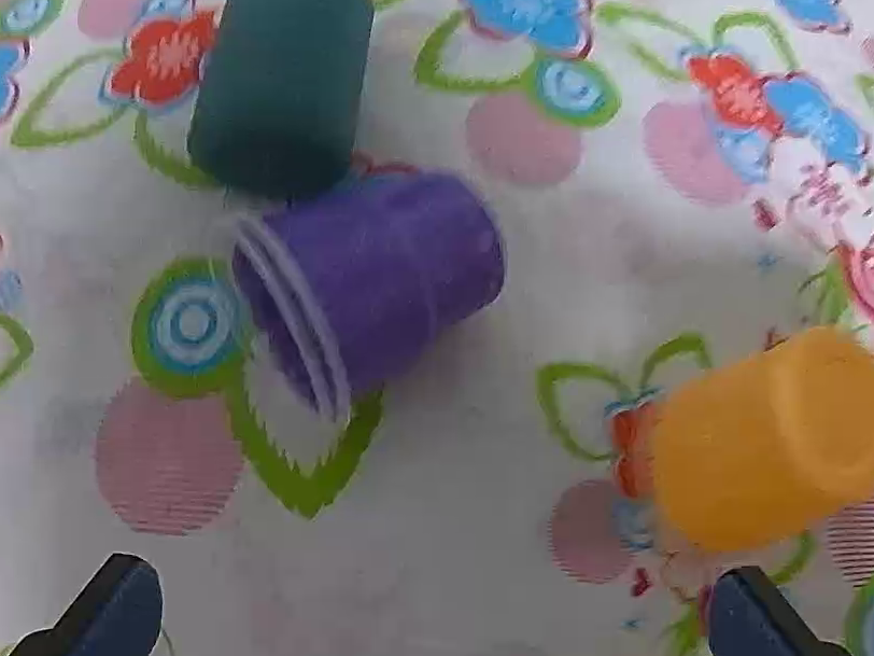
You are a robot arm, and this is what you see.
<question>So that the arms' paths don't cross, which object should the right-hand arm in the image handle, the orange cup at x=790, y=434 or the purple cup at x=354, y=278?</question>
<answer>the orange cup</answer>
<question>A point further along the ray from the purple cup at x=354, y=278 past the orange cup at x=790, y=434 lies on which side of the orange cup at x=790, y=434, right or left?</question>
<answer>right</answer>
